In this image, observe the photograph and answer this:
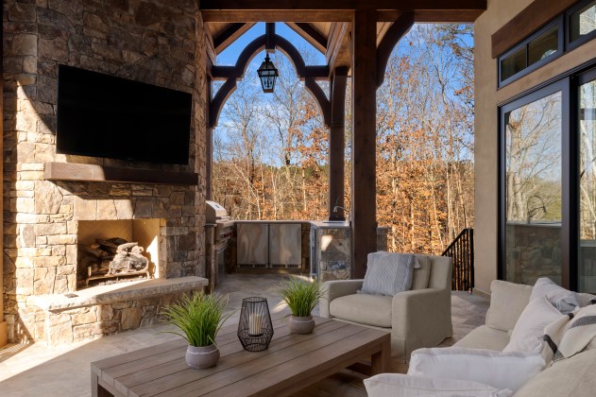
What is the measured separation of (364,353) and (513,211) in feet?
10.7

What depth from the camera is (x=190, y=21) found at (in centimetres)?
481

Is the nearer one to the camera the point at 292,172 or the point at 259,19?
the point at 259,19

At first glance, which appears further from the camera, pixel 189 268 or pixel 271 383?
pixel 189 268

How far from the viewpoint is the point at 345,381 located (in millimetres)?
2802

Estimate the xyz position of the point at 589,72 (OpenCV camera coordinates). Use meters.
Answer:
(2.52, -1.09, 3.88)

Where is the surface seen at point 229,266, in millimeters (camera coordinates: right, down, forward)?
(-1267, 1229, 7516)

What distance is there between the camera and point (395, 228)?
1046cm

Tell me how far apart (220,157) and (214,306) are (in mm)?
9218

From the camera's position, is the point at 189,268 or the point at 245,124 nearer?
the point at 189,268

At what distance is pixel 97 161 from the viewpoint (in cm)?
400

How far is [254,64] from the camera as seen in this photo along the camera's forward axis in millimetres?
11190

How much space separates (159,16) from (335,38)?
307 centimetres

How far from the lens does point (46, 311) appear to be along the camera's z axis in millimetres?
3531

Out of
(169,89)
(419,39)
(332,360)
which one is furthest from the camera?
(419,39)

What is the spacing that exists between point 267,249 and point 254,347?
5.14m

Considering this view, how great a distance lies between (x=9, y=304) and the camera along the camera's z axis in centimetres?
357

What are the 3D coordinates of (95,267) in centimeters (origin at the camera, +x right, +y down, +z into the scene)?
(-213, 72, 426)

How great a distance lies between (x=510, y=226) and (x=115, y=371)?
4.50 m

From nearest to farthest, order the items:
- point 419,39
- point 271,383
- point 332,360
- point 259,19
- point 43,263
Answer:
point 271,383 → point 332,360 → point 43,263 → point 259,19 → point 419,39

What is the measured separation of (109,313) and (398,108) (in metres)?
8.36

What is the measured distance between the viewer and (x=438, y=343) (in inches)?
136

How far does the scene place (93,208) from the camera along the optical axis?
3.91 metres
